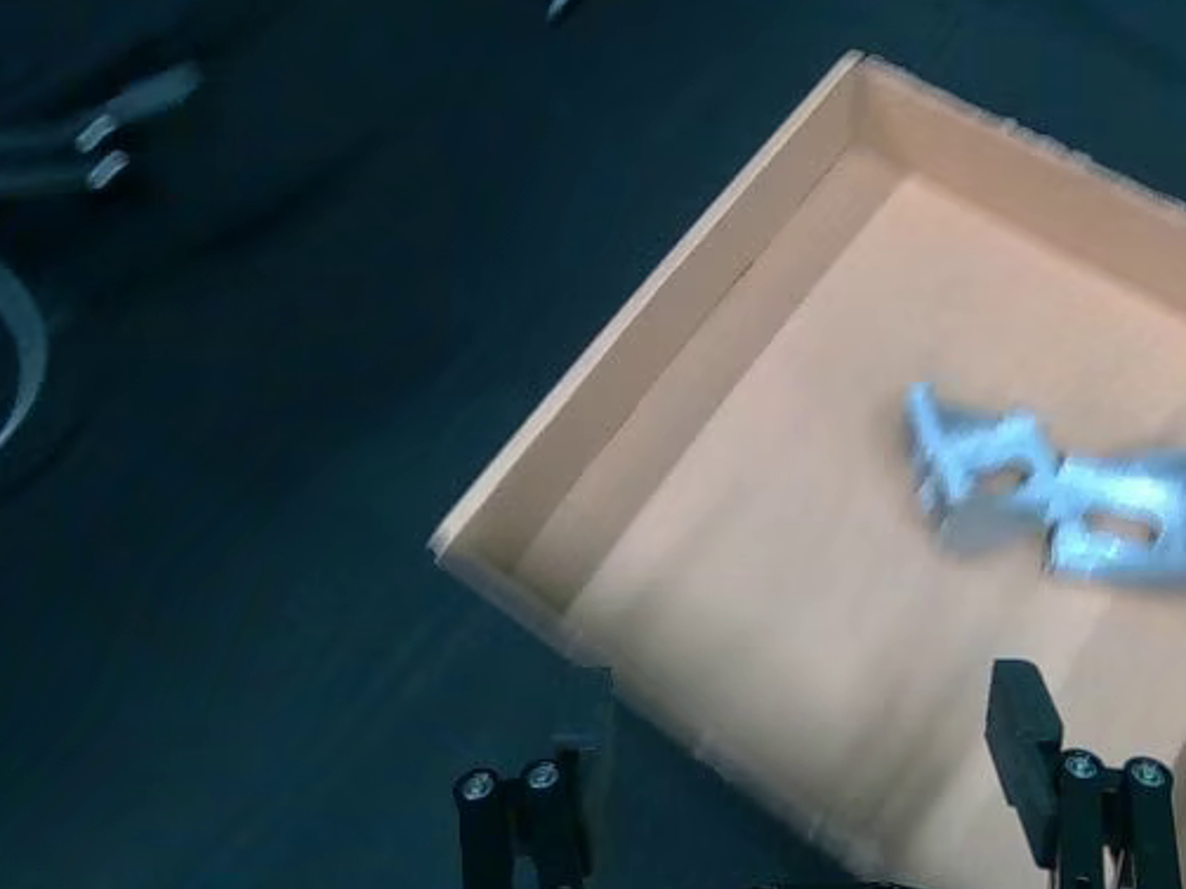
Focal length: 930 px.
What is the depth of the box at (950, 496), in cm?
26.7
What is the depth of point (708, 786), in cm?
24.4
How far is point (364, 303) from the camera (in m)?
0.31
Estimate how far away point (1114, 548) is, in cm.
25.9
